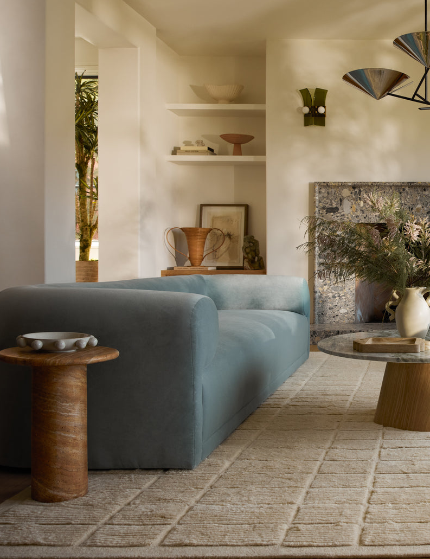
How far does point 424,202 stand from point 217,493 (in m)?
4.59

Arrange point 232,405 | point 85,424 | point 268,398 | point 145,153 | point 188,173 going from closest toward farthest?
point 85,424 < point 232,405 < point 268,398 < point 145,153 < point 188,173

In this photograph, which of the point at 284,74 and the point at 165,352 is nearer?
the point at 165,352

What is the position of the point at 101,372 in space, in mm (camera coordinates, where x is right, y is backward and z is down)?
(-399, -2081, 325)

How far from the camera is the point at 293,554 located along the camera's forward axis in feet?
4.88

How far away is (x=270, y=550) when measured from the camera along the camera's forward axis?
1.50 m

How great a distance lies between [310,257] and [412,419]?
3.37m

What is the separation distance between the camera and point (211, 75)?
6.33 meters

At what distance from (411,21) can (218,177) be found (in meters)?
2.37

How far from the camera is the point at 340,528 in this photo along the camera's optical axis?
162 cm

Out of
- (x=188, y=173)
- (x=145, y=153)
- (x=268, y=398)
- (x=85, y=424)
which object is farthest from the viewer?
(x=188, y=173)

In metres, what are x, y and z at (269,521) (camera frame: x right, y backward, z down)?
(0.15, -1.67, 0.68)

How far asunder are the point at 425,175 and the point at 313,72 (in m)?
1.48

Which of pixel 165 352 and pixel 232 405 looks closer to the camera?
pixel 165 352

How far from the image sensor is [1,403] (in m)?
2.12

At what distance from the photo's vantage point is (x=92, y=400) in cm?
208

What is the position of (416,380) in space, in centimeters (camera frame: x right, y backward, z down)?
(86, -253, 43)

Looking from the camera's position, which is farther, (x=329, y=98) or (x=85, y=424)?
(x=329, y=98)

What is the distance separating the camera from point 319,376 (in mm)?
3812

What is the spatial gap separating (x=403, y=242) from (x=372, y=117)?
10.9 ft

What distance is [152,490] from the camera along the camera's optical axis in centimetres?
190

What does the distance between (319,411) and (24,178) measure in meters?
2.31

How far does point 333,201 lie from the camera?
5.74m
